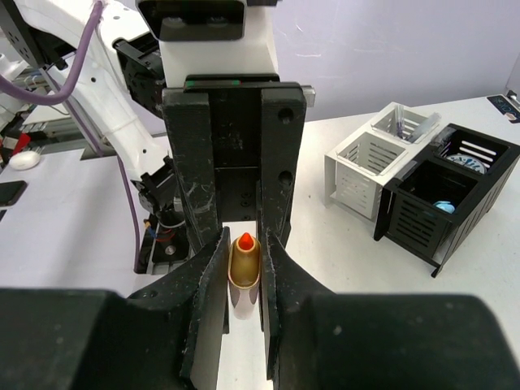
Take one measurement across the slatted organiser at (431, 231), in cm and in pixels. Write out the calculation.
Actual span ≈ 21.1 cm
Edges: (399, 245), (487, 136)
Apparent span = √((487 - 399)² + (245 - 136)²) = 140 px
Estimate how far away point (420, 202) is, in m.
0.417
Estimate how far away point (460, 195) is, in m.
0.457
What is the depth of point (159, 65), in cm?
26.5
